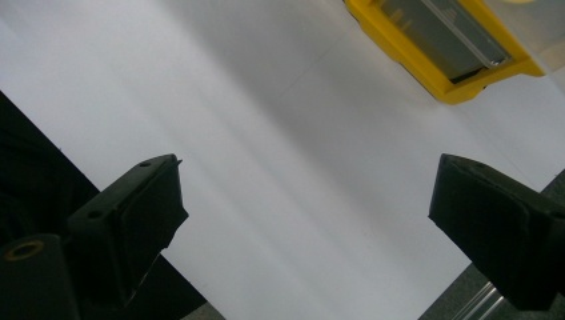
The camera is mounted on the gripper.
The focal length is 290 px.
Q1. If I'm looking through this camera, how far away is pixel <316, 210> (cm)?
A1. 31.8 cm

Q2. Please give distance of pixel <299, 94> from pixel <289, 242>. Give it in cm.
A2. 16.2 cm

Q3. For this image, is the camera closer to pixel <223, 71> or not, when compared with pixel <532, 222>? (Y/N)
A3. N

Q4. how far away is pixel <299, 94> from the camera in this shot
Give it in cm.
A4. 31.8 cm

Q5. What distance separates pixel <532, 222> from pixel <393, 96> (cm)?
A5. 28.1 cm

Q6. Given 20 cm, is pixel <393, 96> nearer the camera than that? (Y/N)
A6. N

